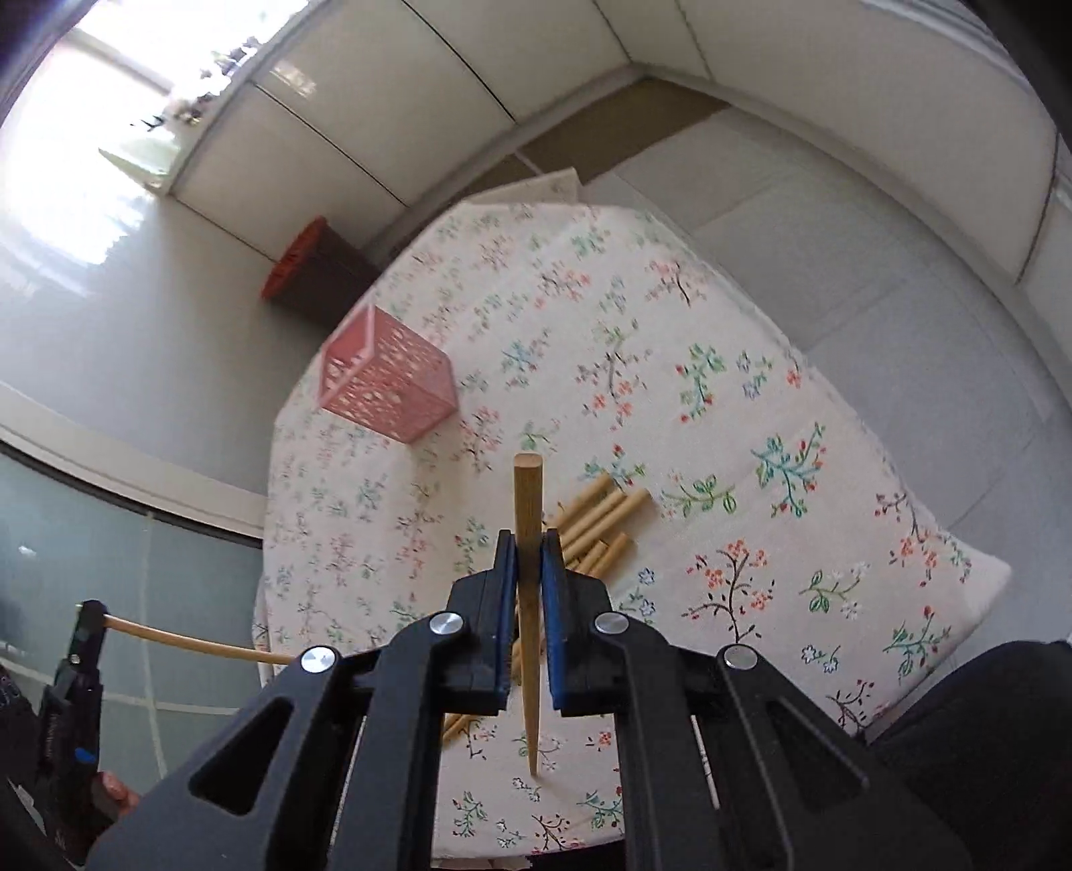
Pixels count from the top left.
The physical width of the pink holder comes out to 0.090 m.
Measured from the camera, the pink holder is 0.295 m away.
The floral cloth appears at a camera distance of 0.296 m.
